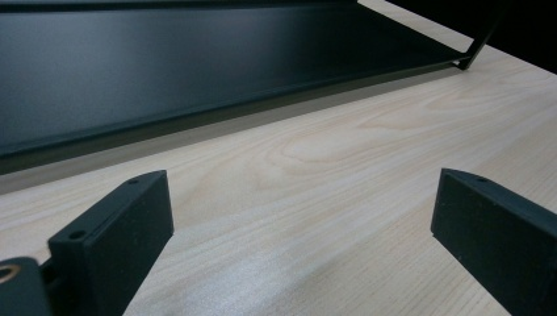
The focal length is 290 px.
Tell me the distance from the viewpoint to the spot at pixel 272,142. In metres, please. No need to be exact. About 0.25 m.
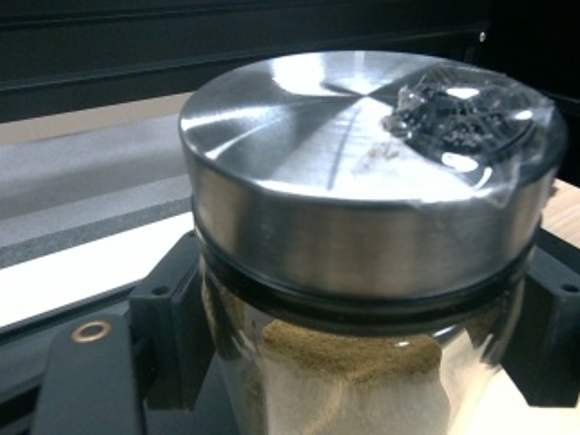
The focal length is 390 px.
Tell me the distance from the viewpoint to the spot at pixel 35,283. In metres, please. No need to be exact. About 0.37 m.
